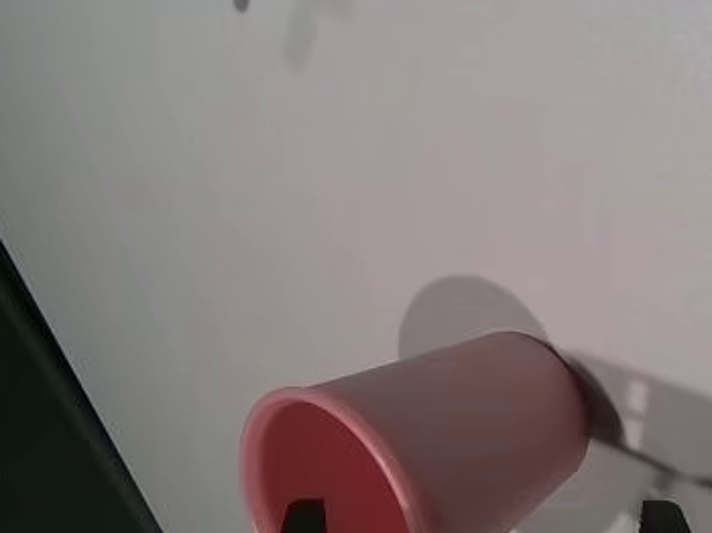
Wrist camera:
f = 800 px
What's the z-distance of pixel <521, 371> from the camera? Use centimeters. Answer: approximately 21.7 cm
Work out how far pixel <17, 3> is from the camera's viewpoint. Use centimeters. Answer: approximately 45.4 cm
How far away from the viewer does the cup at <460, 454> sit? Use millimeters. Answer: approximately 182 mm
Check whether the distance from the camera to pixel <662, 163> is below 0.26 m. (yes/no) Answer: yes
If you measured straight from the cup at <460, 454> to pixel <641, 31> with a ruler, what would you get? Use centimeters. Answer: approximately 11.2 cm
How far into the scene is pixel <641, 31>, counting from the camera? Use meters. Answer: approximately 0.192 m
